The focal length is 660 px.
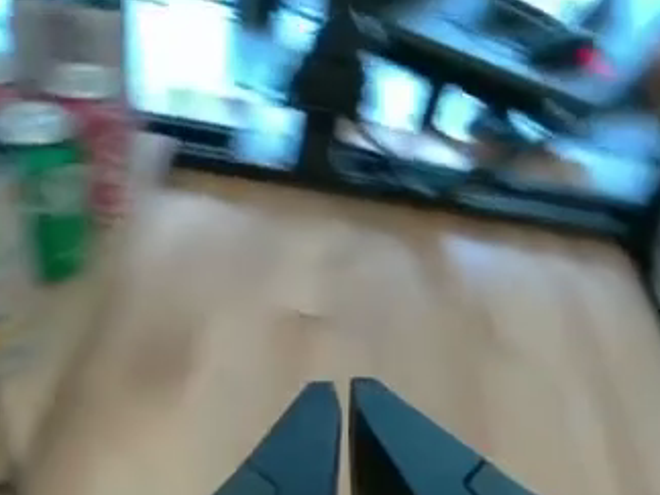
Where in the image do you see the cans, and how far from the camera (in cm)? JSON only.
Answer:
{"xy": [3, 184], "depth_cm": 33.7}

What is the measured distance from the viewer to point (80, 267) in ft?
1.607

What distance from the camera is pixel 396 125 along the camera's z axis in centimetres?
85.9

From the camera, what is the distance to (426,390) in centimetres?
52.8

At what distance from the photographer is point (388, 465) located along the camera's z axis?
0.242 ft

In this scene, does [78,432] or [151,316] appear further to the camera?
[151,316]

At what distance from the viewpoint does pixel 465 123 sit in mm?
915

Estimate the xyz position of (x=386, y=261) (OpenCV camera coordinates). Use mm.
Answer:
(52, 15, 644)

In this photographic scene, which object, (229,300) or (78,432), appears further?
(229,300)

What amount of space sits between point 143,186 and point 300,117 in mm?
180

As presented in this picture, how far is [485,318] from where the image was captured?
608 millimetres

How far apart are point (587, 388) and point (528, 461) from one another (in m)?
0.107

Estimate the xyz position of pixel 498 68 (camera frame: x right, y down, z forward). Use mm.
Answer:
(216, -232, 900)

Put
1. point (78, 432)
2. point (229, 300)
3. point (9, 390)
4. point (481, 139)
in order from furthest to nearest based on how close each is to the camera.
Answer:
point (481, 139) > point (229, 300) > point (78, 432) > point (9, 390)

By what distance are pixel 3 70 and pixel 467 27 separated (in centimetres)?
71.9

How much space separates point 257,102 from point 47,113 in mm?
406

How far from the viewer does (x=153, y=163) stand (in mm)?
628

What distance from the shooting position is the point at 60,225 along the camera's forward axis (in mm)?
445
